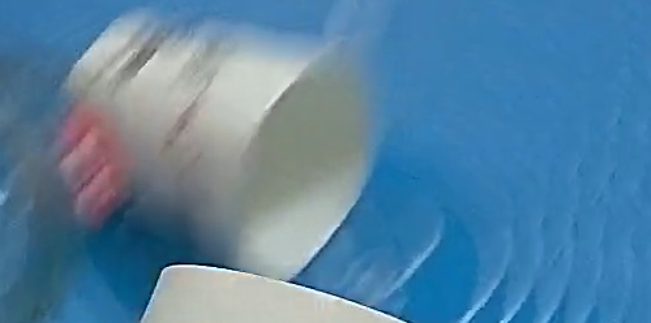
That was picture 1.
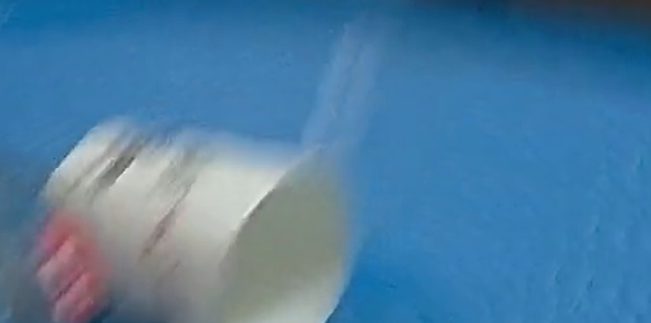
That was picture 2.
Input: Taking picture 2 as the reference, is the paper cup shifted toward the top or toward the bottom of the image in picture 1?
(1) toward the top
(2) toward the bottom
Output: 1
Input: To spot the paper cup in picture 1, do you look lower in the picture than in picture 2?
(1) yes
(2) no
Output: 2
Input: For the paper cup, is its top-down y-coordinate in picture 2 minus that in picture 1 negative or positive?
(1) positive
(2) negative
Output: 1
